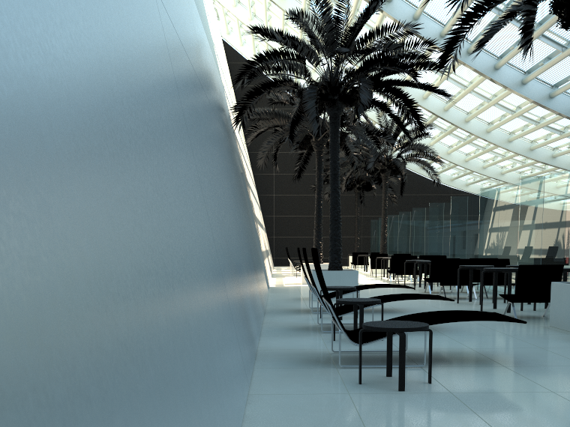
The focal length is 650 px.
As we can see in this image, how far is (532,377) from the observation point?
5624 mm

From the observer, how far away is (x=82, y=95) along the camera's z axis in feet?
7.03

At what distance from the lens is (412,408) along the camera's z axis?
454cm

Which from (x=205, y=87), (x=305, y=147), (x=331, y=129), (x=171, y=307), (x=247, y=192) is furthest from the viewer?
(x=305, y=147)

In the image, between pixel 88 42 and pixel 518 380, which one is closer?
pixel 88 42

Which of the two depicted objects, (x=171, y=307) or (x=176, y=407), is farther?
(x=171, y=307)

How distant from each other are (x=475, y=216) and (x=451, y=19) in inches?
220

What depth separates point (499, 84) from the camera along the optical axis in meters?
21.0

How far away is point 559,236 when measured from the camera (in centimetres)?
1327

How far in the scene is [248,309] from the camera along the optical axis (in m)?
7.45

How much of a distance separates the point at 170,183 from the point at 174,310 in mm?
1053

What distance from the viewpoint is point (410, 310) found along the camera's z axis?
11.8 meters

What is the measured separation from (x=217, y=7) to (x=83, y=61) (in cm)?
3570

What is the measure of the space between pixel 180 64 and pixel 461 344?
14.4 feet

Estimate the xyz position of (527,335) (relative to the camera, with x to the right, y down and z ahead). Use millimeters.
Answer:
(3190, 1588, 8418)

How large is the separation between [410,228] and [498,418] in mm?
24400

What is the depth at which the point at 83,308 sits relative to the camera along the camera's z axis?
5.15ft

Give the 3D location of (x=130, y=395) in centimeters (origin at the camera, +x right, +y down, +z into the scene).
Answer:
(-43, 50, 176)

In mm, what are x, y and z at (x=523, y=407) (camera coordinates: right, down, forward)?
(1738, 1395, 4567)

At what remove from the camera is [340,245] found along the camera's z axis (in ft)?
48.2

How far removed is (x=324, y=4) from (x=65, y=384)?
1329cm

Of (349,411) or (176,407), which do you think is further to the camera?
(349,411)

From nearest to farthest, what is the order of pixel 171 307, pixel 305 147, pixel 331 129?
pixel 171 307
pixel 331 129
pixel 305 147
